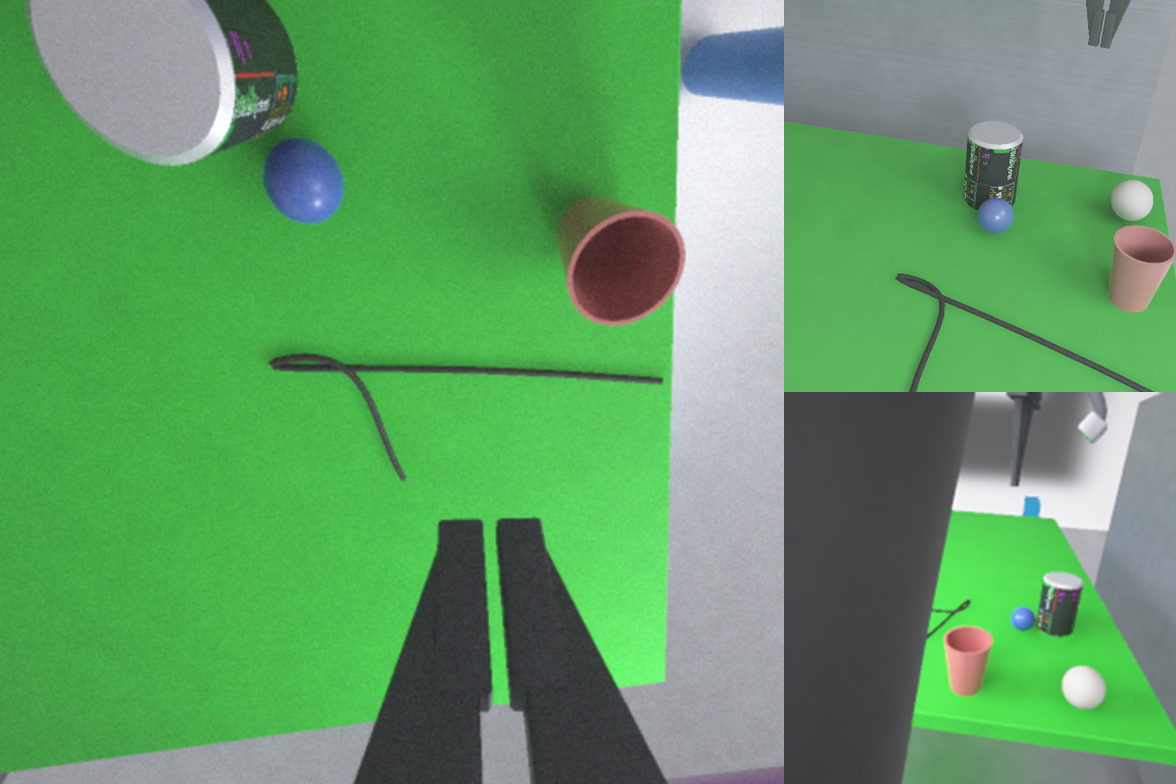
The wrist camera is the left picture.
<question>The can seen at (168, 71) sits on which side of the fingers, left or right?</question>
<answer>left</answer>
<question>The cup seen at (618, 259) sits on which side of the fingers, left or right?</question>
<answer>right</answer>
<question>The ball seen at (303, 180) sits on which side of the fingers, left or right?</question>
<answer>left</answer>
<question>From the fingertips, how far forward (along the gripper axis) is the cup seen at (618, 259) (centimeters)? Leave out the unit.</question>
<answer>25.9</answer>
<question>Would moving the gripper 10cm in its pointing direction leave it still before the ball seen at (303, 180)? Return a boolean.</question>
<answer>true</answer>
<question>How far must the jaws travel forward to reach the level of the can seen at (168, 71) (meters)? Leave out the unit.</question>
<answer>0.162</answer>
